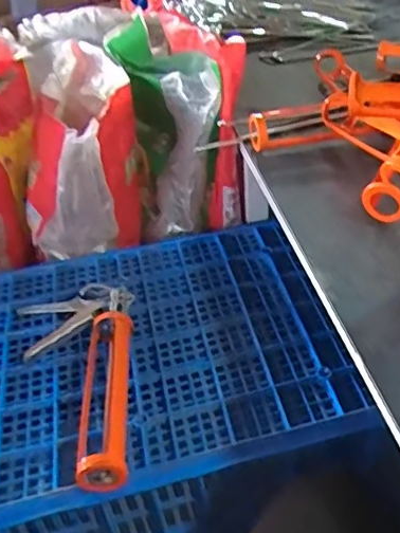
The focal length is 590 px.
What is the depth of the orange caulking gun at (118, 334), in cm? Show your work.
Opposite edges: (91, 283), (83, 490)
True size ≈ 26.5 cm
Size in pixels = √((91 - 83)² + (490 - 283)²) = 207 px
Depth = focal length × true size / size in pixels = 590 × 26.5 / 207 = 75.5 cm
